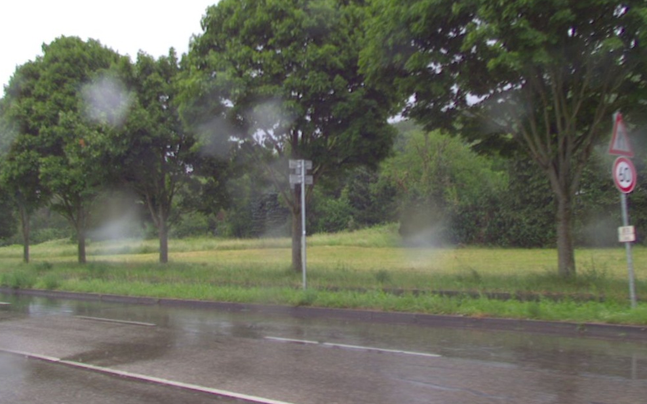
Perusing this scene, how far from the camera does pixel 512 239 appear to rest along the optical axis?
48.1 meters

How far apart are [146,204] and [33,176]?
6.13m

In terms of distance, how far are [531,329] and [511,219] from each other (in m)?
38.3

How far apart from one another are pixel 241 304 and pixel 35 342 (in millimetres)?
5843

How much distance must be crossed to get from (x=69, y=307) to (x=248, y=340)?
8.94m

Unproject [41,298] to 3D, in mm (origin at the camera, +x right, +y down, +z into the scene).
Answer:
(-9855, 3279, 22019)

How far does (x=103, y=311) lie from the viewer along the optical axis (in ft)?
64.1

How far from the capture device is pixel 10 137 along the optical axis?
110 feet

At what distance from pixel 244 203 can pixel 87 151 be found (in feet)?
24.0

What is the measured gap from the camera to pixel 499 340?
11.7 m

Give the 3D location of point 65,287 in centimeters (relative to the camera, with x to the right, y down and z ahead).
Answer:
(-888, 286, 2178)

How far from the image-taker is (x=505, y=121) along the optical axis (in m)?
17.2

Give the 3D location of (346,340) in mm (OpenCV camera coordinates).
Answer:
(464, 2846, 13778)

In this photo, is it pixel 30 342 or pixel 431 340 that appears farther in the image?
pixel 431 340

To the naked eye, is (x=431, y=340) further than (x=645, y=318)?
Yes

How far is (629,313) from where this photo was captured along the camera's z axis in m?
11.0

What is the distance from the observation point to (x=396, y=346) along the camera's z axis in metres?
13.1

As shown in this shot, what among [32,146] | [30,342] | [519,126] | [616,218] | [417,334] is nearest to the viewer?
[30,342]

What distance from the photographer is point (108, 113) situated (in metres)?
28.6

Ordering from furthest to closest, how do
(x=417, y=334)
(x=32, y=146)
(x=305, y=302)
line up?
(x=32, y=146), (x=305, y=302), (x=417, y=334)

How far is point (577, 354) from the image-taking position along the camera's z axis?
11055 mm

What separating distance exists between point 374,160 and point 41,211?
3042 centimetres
